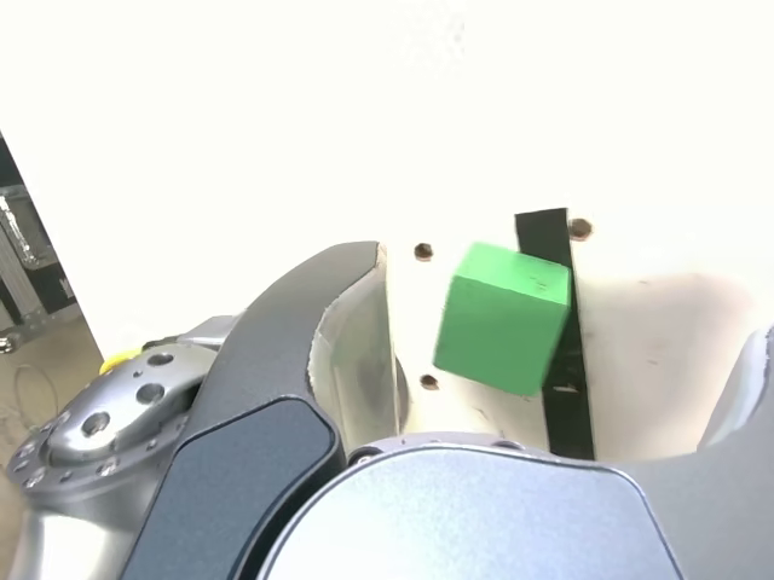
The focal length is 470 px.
Is the width of the small solid green cube above 52mm? True or false? -> False.
What's the distance from my viewpoint to the small solid green cube? -> 162mm.
